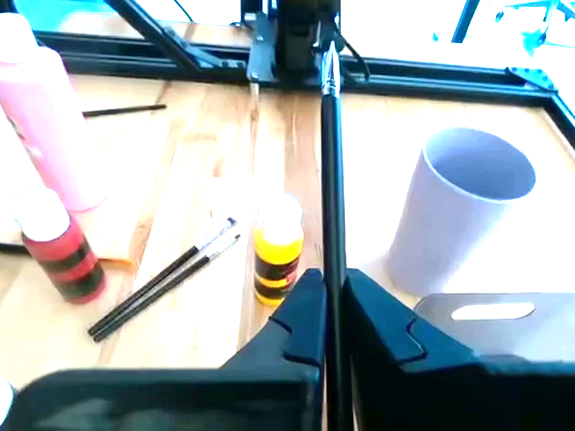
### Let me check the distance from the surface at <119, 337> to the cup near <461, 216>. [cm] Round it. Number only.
26

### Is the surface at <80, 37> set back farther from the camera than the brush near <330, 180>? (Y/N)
Y

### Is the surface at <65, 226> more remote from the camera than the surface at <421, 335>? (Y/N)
Y

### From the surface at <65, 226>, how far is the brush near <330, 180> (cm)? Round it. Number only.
21

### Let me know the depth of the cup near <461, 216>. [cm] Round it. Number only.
24

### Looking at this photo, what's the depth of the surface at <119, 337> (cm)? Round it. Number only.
29

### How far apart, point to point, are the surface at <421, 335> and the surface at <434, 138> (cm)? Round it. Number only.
23

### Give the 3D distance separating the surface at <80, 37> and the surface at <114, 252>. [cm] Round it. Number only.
37

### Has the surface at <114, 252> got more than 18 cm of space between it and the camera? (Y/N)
Y

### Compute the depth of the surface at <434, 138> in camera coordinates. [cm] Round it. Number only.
27

